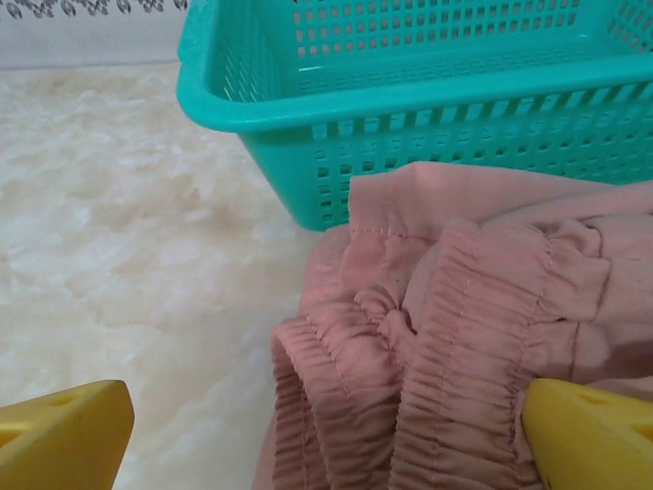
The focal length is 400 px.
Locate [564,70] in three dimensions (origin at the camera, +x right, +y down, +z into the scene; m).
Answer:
(0.086, -0.064, 0.143)

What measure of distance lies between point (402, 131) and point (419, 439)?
11.7 cm

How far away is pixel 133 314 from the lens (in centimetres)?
21.7

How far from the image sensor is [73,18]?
0.41 meters

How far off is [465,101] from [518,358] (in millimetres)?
91

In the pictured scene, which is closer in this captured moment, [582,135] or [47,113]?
[582,135]

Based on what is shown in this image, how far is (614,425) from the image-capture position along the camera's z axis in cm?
6.9

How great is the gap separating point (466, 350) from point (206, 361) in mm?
138

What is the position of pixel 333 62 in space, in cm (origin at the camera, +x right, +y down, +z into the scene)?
(0.6, -16.6, 35.5)

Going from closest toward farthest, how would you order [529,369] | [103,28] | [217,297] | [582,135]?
1. [529,369]
2. [582,135]
3. [217,297]
4. [103,28]

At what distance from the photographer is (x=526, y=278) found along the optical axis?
0.341 feet

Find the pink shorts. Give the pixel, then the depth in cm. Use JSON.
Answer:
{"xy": [459, 338], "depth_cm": 10.2}

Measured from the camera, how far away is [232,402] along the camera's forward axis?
7.19 inches

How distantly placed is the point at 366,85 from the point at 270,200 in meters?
0.15

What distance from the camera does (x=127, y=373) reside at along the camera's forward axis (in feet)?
0.64

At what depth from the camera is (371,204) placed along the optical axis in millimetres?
154

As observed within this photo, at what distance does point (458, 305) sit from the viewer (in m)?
0.10

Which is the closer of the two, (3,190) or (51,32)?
(3,190)
